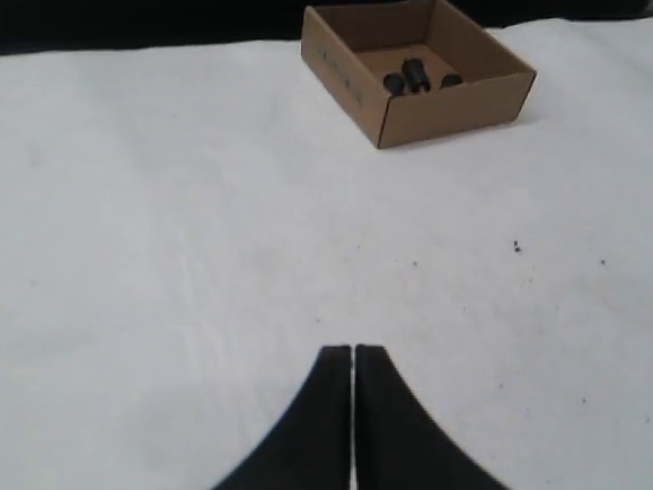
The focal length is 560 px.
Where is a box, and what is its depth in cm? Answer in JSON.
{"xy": [373, 42], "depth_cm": 54.2}
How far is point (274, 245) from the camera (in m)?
0.35
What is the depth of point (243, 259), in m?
0.34
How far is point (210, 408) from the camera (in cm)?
27.2
